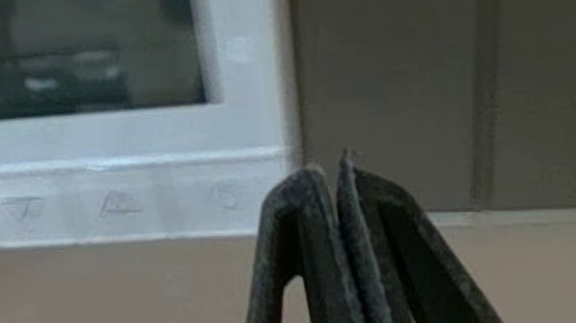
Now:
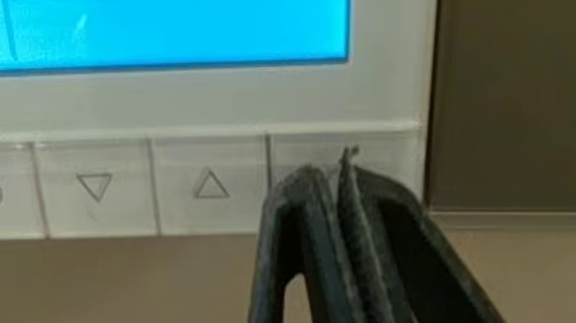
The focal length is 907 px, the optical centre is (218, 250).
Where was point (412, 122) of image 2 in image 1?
[279, 148]
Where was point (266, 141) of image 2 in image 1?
[164, 168]
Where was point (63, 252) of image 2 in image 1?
[24, 247]
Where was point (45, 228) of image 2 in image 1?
out of view
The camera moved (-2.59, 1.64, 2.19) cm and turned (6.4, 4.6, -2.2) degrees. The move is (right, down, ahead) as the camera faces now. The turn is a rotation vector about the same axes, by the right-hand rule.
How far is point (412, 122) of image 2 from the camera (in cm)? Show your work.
Match in image 1: (279, 148)
Lens distortion: small
Without the rotation = (279, 148) rotated by (-6.4, -4.6, 2.2) degrees = (208, 251)
Shift in x = 208 − 412 = -204 px
Pixels from centre = 208 − 218 = -10 px
Depth = (focal length × move right − pixels from centre × move ahead) ÷ shift = (907 × (-2.59) − (-10) × 2.19) ÷ (-204) = (-2349.13 − (-21.9)) ÷ (-204) = -2327.23 ÷ (-204) = 11.4 cm
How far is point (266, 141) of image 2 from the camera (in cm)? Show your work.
Match in image 1: (164, 168)
Lens distortion: small
Without the rotation = (164, 168) rotated by (-6.4, -4.6, 2.2) degrees = (92, 266)
Shift in x = 92 − 266 = -174 px
Pixels from centre = 92 − 218 = -126 px
Depth = (focal length × move right − pixels from centre × move ahead) ÷ shift = (907 × (-2.59) − (-126) × 2.19) ÷ (-174) = (-2349.13 − (-275.94)) ÷ (-174) = -2073.19 ÷ (-174) = 11.9 cm
